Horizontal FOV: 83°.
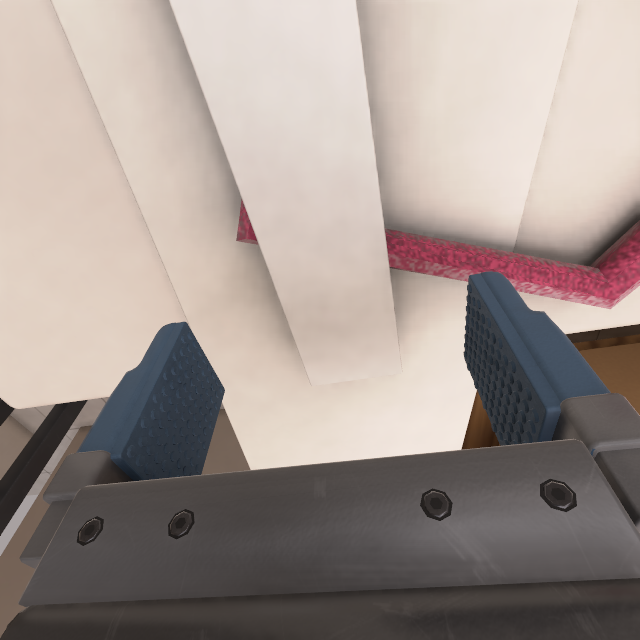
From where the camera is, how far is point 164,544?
0.198 feet

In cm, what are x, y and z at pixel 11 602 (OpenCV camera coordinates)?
(-89.3, 81.7, 104.2)

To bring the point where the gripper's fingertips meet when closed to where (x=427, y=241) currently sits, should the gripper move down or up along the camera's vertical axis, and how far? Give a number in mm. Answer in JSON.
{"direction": "up", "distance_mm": 41}

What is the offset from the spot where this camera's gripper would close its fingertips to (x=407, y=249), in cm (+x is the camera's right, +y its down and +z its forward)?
(3.3, -3.7, 2.0)

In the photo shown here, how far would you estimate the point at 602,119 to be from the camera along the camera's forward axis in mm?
138

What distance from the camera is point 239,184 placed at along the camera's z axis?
0.129 metres

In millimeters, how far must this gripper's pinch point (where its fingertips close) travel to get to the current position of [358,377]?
67

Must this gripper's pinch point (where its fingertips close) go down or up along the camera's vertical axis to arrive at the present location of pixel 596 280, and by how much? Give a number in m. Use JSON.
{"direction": "up", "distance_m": 0.025}

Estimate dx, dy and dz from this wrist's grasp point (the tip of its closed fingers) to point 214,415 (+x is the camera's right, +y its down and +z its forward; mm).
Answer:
(-44, 29, 5)

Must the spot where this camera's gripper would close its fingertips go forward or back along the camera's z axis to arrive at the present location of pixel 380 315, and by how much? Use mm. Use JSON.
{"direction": "forward", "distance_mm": 34}

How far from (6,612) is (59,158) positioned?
1.478 meters

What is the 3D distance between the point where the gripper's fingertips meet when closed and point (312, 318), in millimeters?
37

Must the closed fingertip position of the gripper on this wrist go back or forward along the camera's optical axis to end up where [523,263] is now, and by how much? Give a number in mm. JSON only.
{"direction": "forward", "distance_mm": 26}

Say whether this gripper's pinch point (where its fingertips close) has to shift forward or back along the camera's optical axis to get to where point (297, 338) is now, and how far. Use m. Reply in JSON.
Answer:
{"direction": "forward", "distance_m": 0.044}

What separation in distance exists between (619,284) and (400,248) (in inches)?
3.89

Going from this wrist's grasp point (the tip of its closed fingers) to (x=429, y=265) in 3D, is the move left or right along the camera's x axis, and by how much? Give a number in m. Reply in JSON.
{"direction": "right", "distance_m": 0.043}

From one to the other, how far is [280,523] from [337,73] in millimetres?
118

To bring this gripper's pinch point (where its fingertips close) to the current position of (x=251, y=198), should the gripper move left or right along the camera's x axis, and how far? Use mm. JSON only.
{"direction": "left", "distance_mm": 29}

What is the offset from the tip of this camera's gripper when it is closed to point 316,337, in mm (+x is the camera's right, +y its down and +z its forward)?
(-5, 1, 43)

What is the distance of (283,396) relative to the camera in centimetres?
24.0
